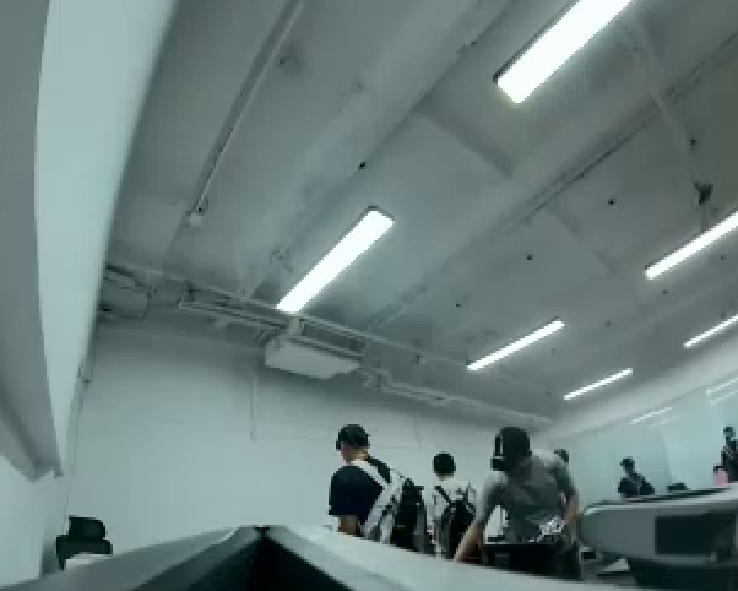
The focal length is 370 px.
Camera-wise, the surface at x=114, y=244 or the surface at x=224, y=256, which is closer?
Going with the surface at x=114, y=244.
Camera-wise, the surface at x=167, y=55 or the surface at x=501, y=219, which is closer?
Going with the surface at x=167, y=55.
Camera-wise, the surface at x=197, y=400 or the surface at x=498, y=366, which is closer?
Going with the surface at x=197, y=400.
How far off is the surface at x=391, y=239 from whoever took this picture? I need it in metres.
I'd estimate 3.24 m.
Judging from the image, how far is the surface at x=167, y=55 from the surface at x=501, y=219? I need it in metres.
Around 2.78 m.
